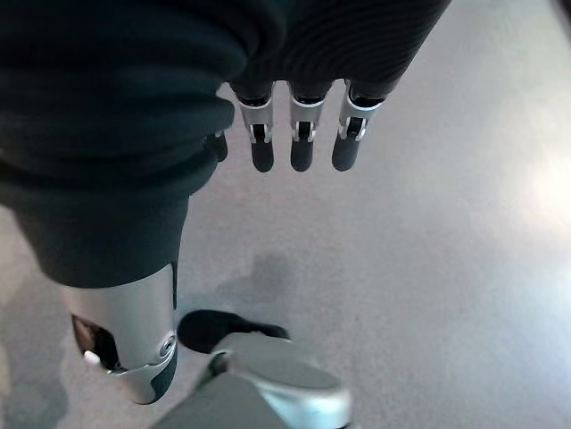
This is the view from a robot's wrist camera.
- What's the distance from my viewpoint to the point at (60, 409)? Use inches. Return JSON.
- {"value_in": 18.3}
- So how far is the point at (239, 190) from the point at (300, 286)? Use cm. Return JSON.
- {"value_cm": 23.6}
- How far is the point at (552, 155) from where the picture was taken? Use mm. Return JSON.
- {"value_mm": 693}
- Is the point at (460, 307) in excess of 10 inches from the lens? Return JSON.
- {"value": true}
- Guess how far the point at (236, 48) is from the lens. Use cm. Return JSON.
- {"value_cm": 6.2}
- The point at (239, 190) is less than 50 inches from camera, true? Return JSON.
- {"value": true}
